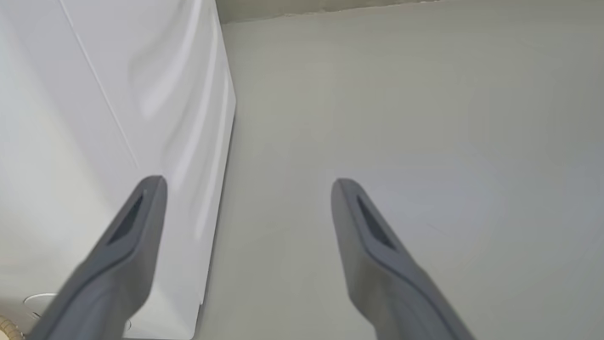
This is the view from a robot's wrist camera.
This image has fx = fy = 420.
### What's the camera's distance to pixel (505, 307) (centimeters)?
47.2

### How far off is pixel (228, 206) from whoever took this picture (centimeters)?
58.7

### Camera-wise, pixel (494, 222) or pixel (133, 155), which is closer?
pixel (133, 155)

### Given pixel (390, 47) and pixel (522, 155), return the one closer to the camera.
pixel (522, 155)

### What is the Euclidean distance between pixel (304, 325) and pixel (522, 155) (centimeters)?
38.2

